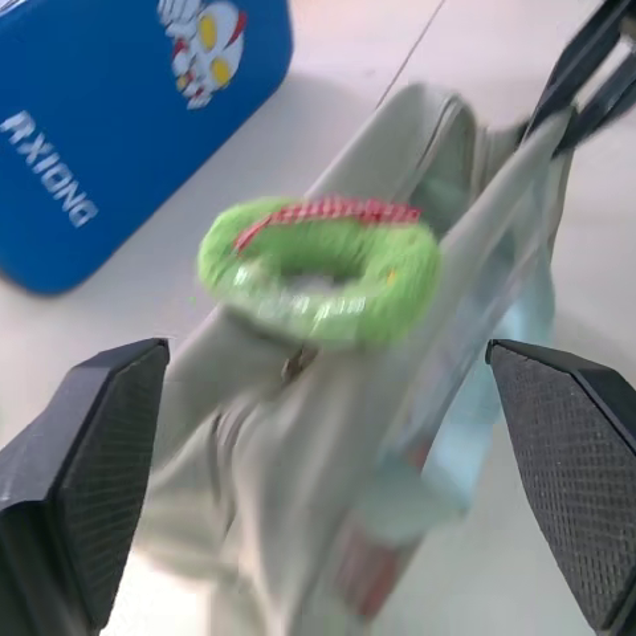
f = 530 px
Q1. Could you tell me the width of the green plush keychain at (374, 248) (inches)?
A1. 3 in, roughly.

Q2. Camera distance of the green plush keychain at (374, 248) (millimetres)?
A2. Depth: 156 mm.

